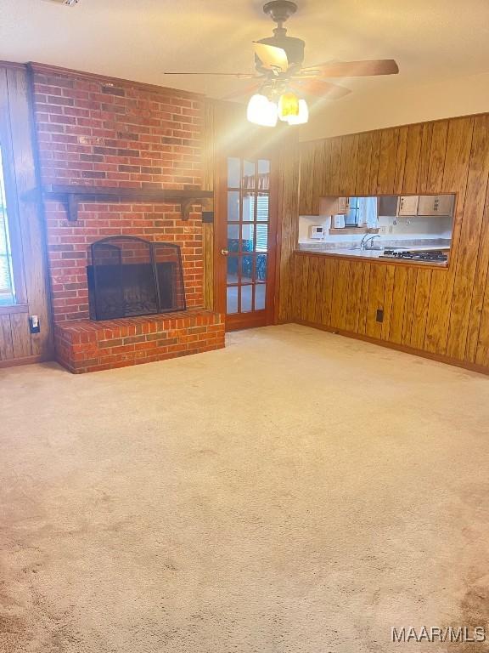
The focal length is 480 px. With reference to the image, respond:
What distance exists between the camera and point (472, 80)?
3.90 metres

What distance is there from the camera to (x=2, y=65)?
371 centimetres

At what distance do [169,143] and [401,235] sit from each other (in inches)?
167

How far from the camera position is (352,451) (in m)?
2.74

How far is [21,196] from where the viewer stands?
13.0ft

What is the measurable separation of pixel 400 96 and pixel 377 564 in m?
4.10

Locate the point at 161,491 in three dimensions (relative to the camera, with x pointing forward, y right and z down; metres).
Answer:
(2.32, -0.40, 0.80)

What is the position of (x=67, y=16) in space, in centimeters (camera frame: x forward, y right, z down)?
(280, -103, -181)

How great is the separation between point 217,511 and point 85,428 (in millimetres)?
1199

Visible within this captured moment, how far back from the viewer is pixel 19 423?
9.91 ft

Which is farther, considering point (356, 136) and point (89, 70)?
point (356, 136)

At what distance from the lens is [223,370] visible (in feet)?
13.4

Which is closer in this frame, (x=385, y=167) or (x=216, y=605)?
(x=216, y=605)

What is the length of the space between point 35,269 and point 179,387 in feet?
5.51

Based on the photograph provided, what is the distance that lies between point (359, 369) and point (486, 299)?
1209 millimetres

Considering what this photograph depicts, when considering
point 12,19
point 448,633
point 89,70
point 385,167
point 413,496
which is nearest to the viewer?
point 448,633

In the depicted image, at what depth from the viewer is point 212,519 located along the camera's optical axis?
212cm

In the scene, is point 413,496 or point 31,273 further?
point 31,273

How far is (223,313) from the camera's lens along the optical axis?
17.1 ft

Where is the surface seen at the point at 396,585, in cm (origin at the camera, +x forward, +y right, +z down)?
(175, 55, 94)

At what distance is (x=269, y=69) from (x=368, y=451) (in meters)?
2.20

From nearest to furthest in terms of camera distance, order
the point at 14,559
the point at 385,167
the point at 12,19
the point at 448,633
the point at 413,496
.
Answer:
the point at 448,633
the point at 14,559
the point at 413,496
the point at 12,19
the point at 385,167

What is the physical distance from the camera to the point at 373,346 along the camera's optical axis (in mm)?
4961
